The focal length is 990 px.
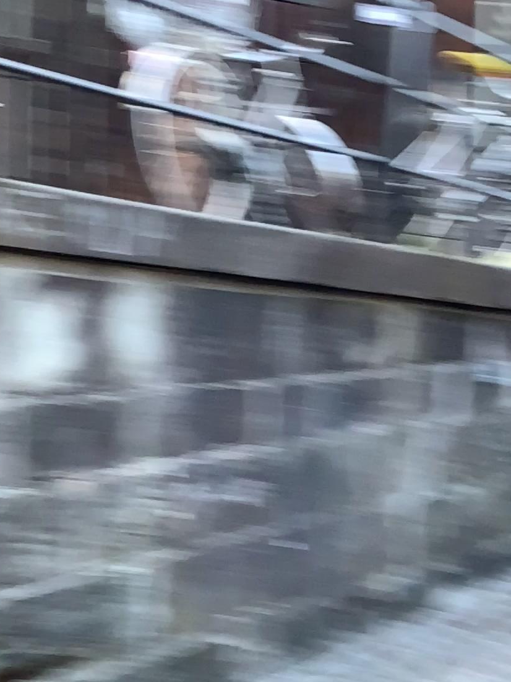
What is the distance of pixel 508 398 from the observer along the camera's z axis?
13.9 ft

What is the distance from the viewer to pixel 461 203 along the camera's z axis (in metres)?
4.56

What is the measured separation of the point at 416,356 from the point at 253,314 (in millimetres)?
868

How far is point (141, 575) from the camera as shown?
297 cm

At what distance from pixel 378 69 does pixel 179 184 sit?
0.89m

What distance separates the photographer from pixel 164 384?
2.98 meters

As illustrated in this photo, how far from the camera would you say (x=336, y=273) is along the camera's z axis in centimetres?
341

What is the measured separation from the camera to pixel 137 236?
2805mm

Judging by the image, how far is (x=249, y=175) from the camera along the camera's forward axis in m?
4.09

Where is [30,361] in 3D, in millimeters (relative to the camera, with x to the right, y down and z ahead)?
(-597, 52, 2677)

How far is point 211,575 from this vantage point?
316cm

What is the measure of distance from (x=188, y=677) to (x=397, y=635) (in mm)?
878

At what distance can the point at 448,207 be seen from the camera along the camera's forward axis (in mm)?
4470

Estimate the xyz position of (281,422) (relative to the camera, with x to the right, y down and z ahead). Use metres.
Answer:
(0.09, 0.27, 3.33)

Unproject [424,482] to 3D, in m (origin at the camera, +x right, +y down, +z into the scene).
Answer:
(0.67, 0.55, 3.89)
